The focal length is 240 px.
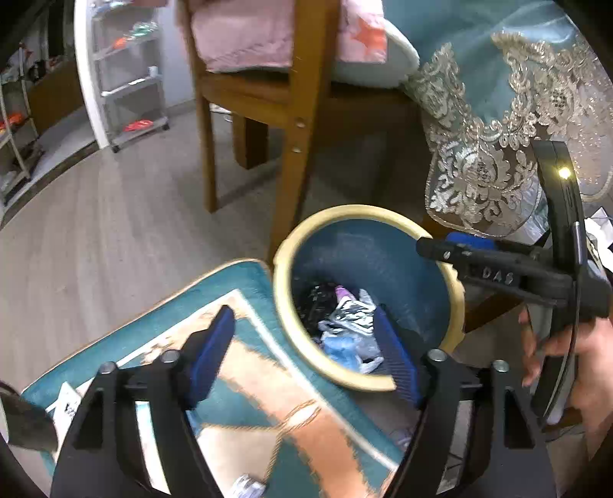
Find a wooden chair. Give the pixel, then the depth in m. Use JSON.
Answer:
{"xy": [303, 126], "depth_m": 0.265}

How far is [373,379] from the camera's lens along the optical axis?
20.5 centimetres

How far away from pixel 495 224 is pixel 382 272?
23.1cm

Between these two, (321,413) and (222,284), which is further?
(222,284)

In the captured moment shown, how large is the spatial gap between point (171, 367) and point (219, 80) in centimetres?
44.4

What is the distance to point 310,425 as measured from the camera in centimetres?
19.7

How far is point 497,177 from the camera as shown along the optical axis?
8.37 inches

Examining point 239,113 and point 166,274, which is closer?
point 239,113

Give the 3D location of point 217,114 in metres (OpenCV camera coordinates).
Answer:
(-0.481, -0.762, 1.100)

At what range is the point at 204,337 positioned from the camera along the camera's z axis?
0.297 ft

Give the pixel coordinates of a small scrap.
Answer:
(245, 487)

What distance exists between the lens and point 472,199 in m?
0.262

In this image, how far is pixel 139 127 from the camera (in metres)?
0.881

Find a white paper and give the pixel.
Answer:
(67, 406)

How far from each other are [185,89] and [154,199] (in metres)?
0.904

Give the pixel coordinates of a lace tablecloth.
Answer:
(498,146)

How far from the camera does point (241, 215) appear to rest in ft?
2.196

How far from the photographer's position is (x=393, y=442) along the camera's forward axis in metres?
0.189

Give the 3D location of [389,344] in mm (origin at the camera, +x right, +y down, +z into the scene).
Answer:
(38, 42, 94)

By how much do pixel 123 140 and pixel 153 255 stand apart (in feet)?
2.705

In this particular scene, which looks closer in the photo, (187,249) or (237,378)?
(237,378)
